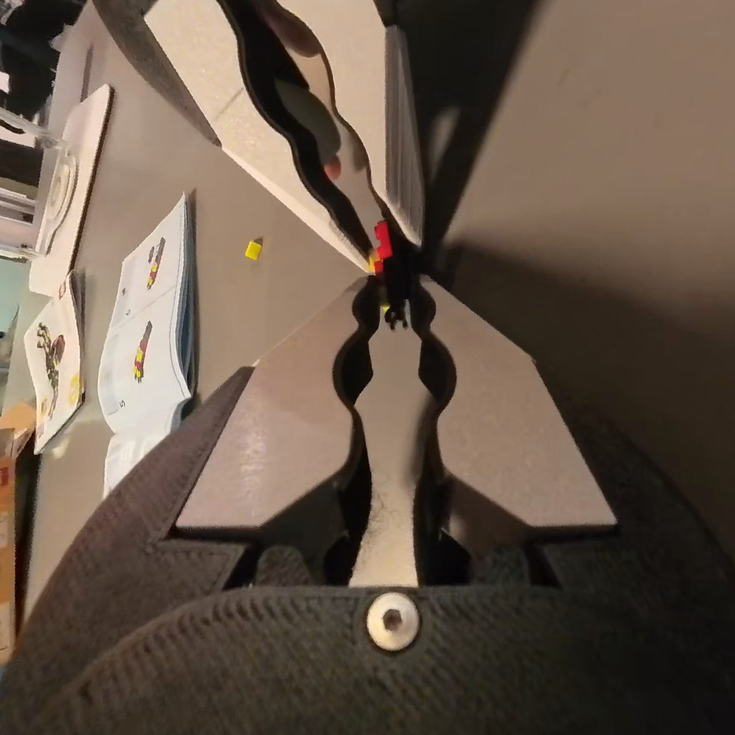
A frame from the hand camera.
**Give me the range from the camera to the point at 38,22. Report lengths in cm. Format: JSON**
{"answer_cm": 227.6}

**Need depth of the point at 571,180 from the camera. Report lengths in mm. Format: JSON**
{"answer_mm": 116}

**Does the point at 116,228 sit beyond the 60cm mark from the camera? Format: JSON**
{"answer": false}

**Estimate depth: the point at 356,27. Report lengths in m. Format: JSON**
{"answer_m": 0.110}

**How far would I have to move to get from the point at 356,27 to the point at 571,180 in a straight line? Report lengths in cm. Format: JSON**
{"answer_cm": 7.4}

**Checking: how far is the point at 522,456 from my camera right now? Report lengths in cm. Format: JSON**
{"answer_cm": 7.5}

